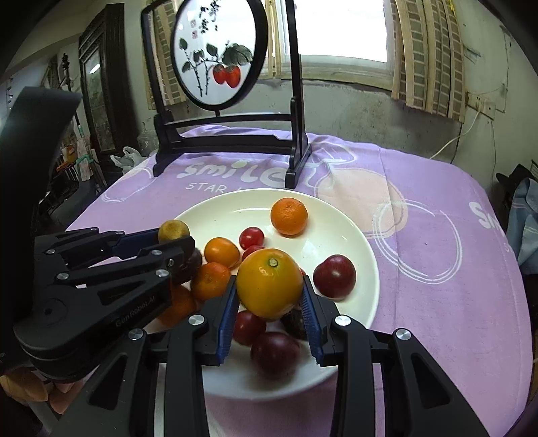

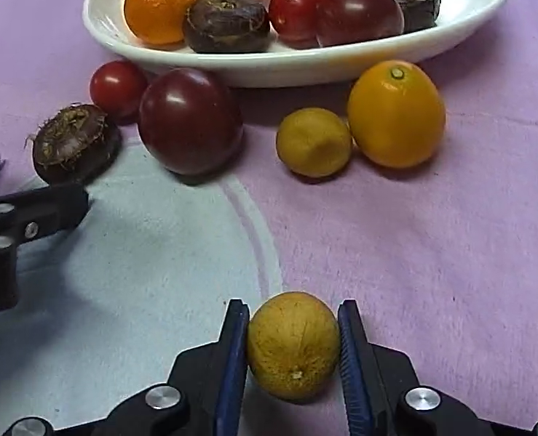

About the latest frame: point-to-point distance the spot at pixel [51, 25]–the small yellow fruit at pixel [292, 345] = 32.1 centimeters
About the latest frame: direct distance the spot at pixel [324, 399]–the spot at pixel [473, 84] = 15.7 centimeters
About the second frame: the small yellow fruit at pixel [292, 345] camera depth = 10.5 centimeters
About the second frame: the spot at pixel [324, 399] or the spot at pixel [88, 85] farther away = The spot at pixel [88, 85]
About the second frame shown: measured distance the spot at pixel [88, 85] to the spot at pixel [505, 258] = 22.7 centimeters
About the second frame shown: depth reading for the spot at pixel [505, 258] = 13.6 centimeters
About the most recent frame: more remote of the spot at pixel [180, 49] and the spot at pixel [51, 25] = The spot at pixel [51, 25]
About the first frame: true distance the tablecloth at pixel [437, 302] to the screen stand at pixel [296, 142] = 32.6 centimeters
